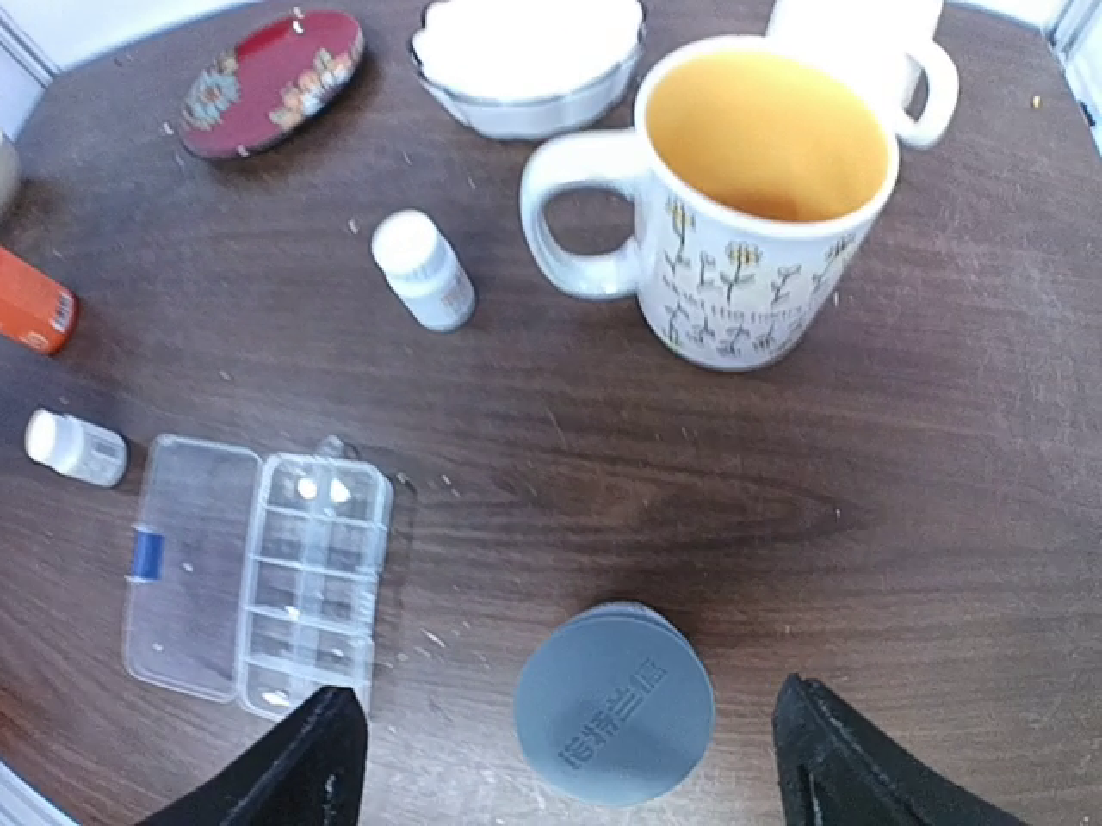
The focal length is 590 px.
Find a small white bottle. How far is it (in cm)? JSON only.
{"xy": [415, 257], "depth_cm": 23.4}
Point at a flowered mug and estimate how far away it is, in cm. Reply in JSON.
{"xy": [755, 167], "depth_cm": 22.2}
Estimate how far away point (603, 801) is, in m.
0.124
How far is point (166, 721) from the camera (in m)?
0.242
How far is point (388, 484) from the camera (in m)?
0.265
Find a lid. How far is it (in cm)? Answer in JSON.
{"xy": [613, 706], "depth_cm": 13.3}
